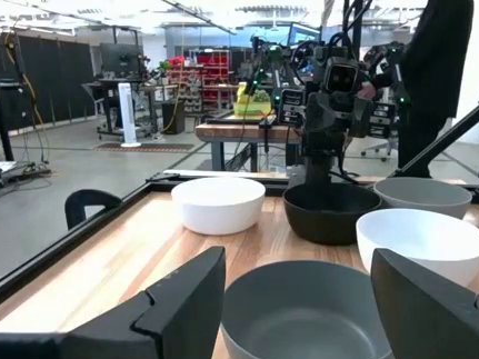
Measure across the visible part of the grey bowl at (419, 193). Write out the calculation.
Physical size ≈ 15.7 cm
Opposite edges: (375, 187), (469, 202)
Size in the image = √((469 - 375)² + (202 - 187)²) = 95 px
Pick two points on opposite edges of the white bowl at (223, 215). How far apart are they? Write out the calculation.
Physical size ≈ 13.0 cm
Opposite edges: (180, 206), (261, 206)
Size in the image = 261 - 180 = 81 px
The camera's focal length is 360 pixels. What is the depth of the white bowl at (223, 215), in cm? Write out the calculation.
Distance = focal length · physical size / size in the image = 360 · 13.0 / 81 = 57.8 cm
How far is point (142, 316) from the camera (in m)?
0.064
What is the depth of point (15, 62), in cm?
363.6
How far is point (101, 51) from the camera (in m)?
4.623
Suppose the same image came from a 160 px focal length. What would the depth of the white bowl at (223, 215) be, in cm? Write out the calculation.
Distance = focal length · physical size / size in the image = 160 · 13.0 / 81 = 25.7 cm
